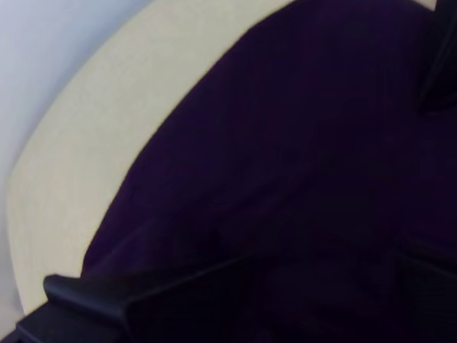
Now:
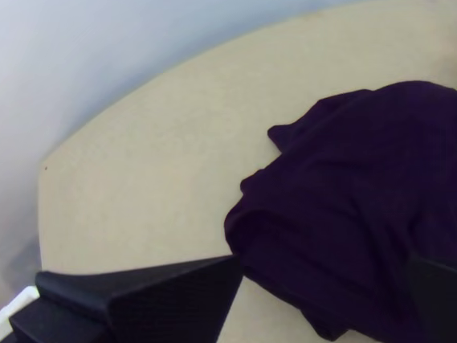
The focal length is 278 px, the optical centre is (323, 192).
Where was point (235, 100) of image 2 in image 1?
[193, 39]
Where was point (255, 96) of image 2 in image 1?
[219, 28]
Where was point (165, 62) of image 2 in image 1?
[113, 25]
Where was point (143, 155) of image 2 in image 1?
[87, 145]
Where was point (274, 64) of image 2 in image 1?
out of view
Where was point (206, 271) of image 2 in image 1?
on the gripper
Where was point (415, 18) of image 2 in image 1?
out of view
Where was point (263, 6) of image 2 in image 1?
out of view
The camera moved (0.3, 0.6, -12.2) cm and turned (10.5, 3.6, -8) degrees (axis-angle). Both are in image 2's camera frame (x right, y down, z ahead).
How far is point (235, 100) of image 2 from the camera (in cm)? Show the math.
Match in image 1: (193, 39)
Lens distortion: too large to triangulate
Estimated depth ≈ 34.6 cm
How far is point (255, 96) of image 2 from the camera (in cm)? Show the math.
Match in image 1: (219, 28)
Lens distortion: too large to triangulate
Estimated depth ≈ 34.8 cm
